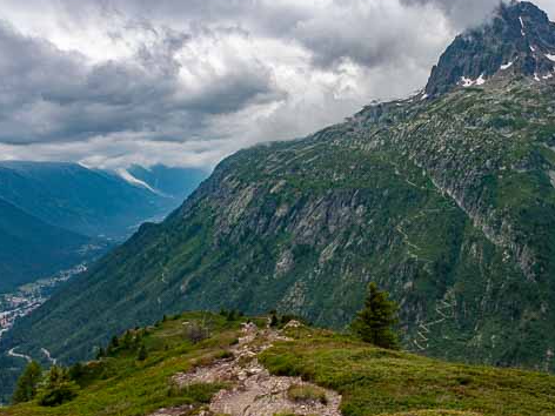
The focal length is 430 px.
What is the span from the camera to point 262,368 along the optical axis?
47351mm

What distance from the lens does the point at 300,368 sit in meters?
43.2

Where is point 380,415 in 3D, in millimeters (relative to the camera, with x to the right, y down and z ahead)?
(7501, 15322, 30415)

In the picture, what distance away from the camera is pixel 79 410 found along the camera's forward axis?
42.1 meters

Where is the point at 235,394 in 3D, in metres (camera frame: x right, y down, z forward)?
(-4.03, 18.40, 41.08)

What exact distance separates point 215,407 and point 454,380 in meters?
21.7

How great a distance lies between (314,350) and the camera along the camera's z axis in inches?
2016

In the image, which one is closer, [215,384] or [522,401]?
[522,401]

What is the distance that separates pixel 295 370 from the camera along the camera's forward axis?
43304mm

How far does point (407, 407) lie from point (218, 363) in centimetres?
2859

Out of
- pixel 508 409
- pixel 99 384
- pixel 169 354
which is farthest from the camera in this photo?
pixel 169 354

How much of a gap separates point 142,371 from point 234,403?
1100 inches

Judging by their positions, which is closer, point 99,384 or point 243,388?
point 243,388

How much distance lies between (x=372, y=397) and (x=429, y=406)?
4.45 metres

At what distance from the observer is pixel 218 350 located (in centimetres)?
6138

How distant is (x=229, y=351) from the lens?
58.0m

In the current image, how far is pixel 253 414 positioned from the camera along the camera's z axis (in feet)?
114

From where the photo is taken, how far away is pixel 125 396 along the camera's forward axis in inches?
1753

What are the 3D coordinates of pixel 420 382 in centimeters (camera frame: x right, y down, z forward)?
(1265, 1571, 3694)

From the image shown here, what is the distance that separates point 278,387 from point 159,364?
30560 millimetres

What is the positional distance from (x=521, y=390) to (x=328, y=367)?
55.9 feet

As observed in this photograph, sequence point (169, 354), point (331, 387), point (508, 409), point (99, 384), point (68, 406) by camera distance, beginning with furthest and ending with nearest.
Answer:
point (169, 354)
point (99, 384)
point (68, 406)
point (331, 387)
point (508, 409)
